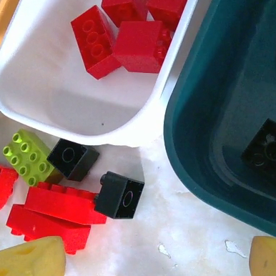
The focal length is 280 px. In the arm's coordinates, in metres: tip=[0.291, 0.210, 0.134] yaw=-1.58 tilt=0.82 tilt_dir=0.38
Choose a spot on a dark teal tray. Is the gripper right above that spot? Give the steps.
Dark teal tray: pixel (213, 155)
Where the gripper would land: (221, 238)
Gap right in the picture: about -0.001 m
Gap up in the picture: about 0.060 m
Picture right, in the arm's axes = (cos(yaw), sin(yaw)) = (cos(-1.58), sin(-1.58)) = (-0.009, -1.000)
Picture up, in the arm's axes = (-sin(yaw), cos(yaw)) = (1.000, -0.009)
Move = gap right * picture right + gap up * picture up = -0.001 * (-0.009, -1.000) + 0.060 * (1.000, -0.009) = (0.060, 0.000) m
Target = tip + move = (0.291, 0.210) + (0.060, 0.000) = (0.351, 0.210) m
Length of the move = sqrt(0.060^2 + 0.000^2) = 0.060 m
Lined up (within 0.02 m)? 0.060 >= 0.02, so no
